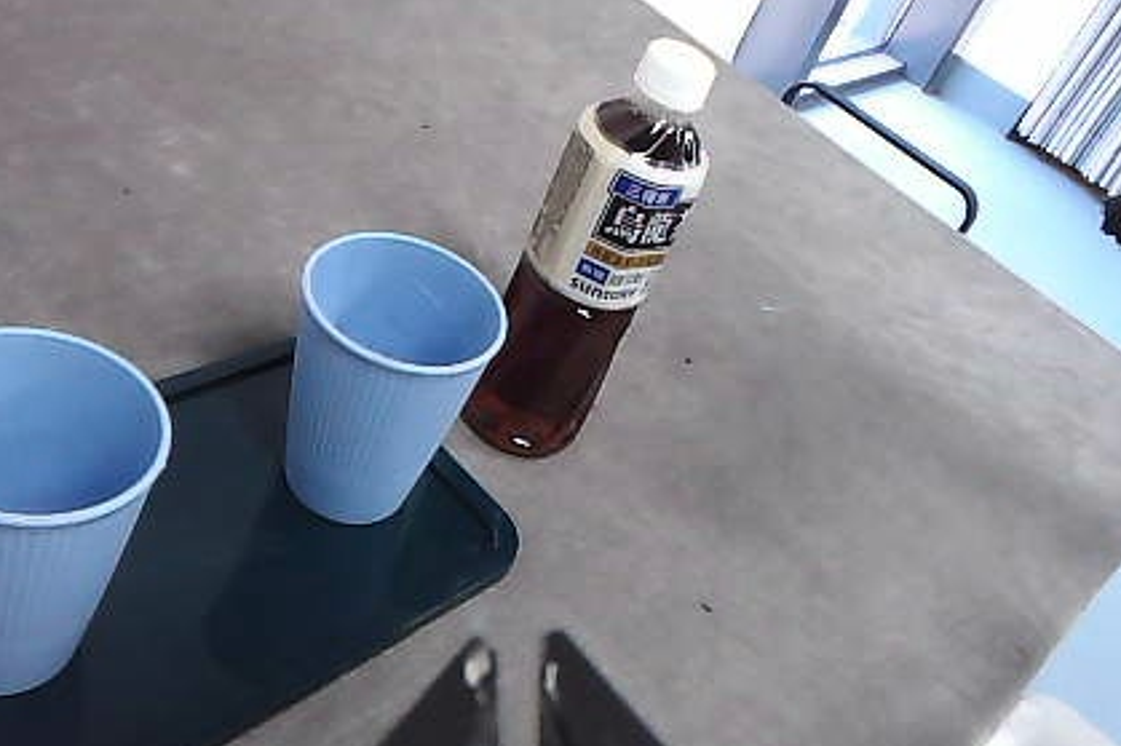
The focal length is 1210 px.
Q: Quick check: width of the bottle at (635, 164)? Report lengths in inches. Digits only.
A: 2.3
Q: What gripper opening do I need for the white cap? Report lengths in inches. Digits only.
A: 1.2
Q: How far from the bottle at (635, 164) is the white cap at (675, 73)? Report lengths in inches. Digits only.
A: 1.5
